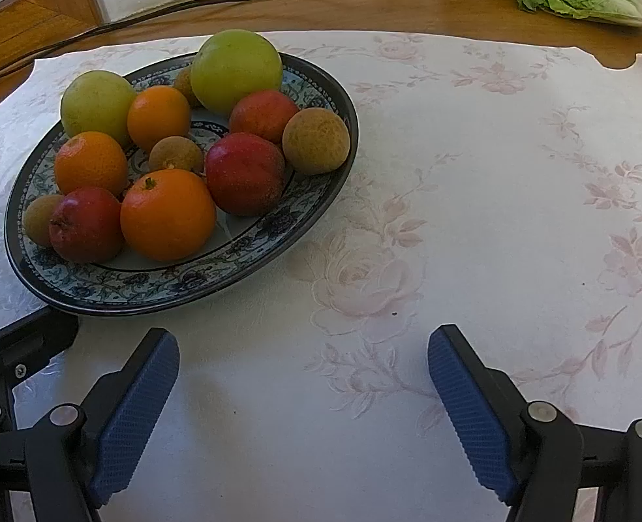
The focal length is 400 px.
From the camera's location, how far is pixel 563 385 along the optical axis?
0.11m

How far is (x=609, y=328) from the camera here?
0.12 meters

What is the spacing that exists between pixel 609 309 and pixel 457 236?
0.07m

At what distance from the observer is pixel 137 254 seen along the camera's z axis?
147 millimetres

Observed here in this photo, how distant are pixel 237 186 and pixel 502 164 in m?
0.12

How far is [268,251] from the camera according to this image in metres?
0.13

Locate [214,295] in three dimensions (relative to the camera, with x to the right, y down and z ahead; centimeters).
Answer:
(-3.8, 1.3, 14.1)

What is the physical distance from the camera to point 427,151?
0.18m

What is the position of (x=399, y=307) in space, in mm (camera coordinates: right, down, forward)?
(26, 16, 133)

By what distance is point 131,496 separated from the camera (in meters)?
0.10

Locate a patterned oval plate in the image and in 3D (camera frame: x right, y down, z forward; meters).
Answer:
[304, 211], at (-0.006, -0.018, 0.145)

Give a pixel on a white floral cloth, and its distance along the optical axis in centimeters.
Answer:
(533, 245), 14.1 centimeters

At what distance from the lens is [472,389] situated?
0.08m

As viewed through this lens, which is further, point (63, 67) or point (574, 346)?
point (63, 67)

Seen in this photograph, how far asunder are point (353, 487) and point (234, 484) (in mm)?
34

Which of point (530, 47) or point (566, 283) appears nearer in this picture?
point (566, 283)

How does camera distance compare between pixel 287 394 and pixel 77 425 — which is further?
pixel 287 394

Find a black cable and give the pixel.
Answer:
(186, 4)

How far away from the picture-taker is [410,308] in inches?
5.21

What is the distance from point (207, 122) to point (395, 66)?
12.1 cm
